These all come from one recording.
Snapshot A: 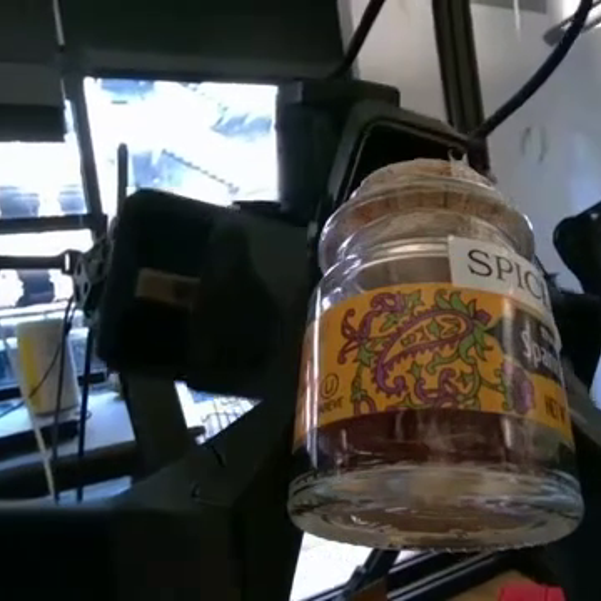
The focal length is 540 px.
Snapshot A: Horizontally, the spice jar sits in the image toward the right.
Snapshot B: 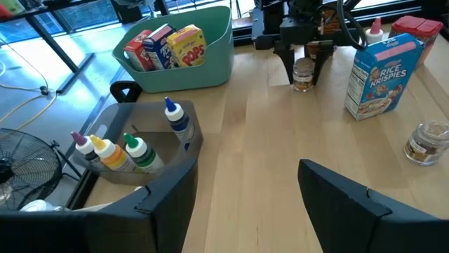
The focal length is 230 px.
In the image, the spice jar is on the right.
